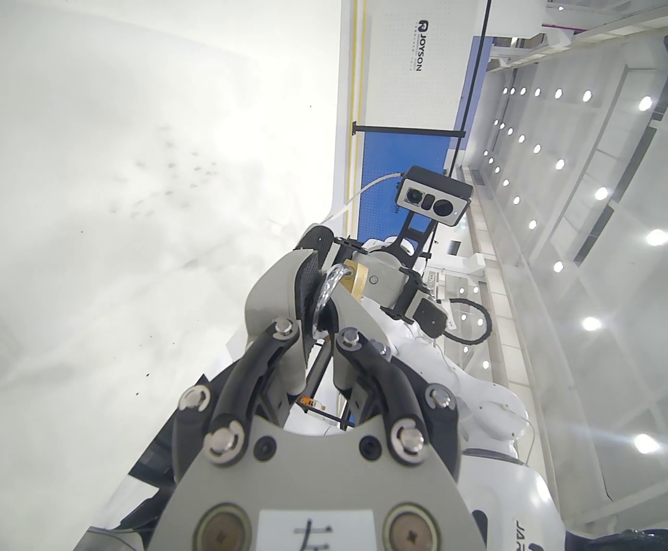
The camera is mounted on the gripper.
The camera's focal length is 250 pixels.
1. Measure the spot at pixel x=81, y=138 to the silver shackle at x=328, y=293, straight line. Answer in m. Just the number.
0.20
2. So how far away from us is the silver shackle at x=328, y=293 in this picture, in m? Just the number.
0.12
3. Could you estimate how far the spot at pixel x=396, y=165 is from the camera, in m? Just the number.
2.61
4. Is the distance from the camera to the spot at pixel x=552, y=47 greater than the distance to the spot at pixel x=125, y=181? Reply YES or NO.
YES
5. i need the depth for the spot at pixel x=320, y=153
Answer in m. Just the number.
0.56
